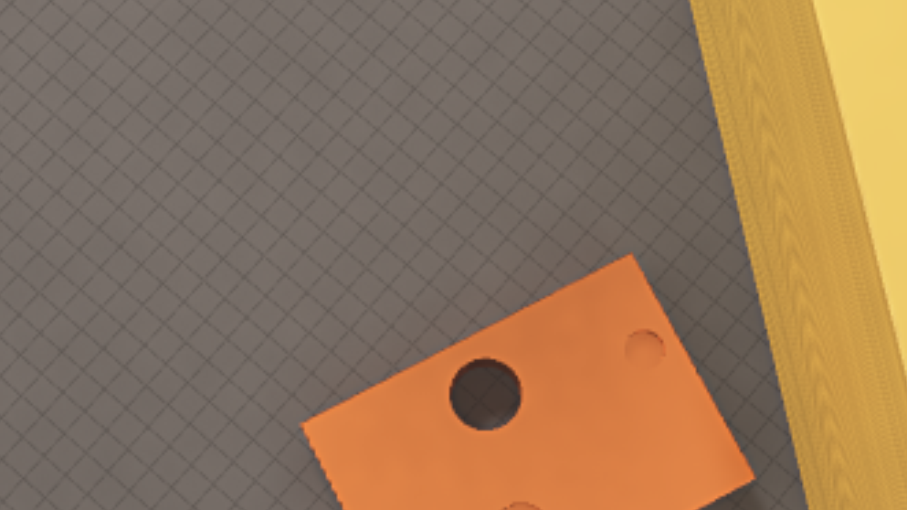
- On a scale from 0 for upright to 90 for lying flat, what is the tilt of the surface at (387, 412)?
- 90 degrees
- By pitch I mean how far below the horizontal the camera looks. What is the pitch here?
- 78 degrees
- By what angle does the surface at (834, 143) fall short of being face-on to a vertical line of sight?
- 89 degrees
